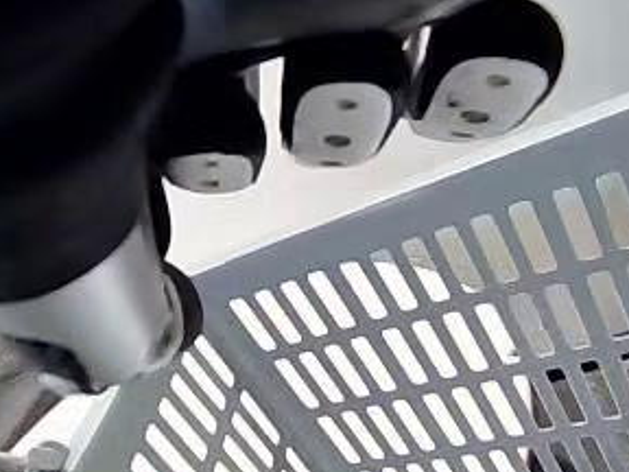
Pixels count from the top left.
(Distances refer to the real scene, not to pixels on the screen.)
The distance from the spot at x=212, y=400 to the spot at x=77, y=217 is 0.245 m.
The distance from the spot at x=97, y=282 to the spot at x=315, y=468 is 0.296 m.
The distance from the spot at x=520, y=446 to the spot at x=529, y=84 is 0.262 m.
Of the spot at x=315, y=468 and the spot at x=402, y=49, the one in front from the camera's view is the spot at x=402, y=49.
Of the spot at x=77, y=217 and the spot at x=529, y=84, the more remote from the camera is the spot at x=529, y=84.
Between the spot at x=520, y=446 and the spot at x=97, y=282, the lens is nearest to the spot at x=97, y=282.
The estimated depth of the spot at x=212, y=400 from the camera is 0.301 m.
